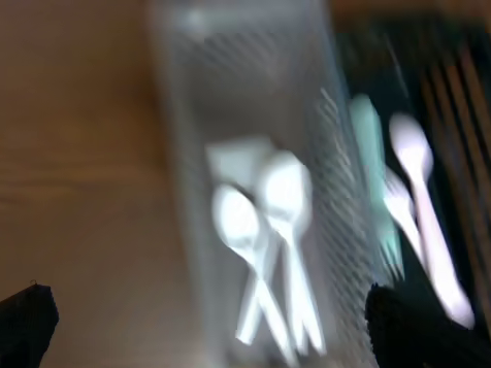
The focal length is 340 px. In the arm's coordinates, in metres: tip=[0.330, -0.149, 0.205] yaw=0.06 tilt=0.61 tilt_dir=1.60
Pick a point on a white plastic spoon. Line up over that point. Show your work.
White plastic spoon: at (412, 147)
Spot straight below the gripper: (200, 258)
Error right in the picture ≈ 0.198 m
Error up in the picture ≈ 0.103 m
Picture right, in the arm's axes = (cos(yaw), sin(yaw)) = (cos(0.06), sin(0.06)) = (0.998, 0.060)
Picture up, in the arm's axes = (-sin(yaw), cos(yaw)) = (-0.060, 0.998)
Move = error right × picture right + error up × picture up = 0.198 × (0.998, 0.060) + 0.103 × (-0.060, 0.998) = (0.191, 0.115) m
New position = tip + move = (0.330, -0.149) + (0.191, 0.115) = (0.521, -0.034) m
Distance to move = √(0.191² + 0.115²) = 0.223 m
Lined up before moving (within 0.02 m)? 0.223 ≥ 0.02, so no
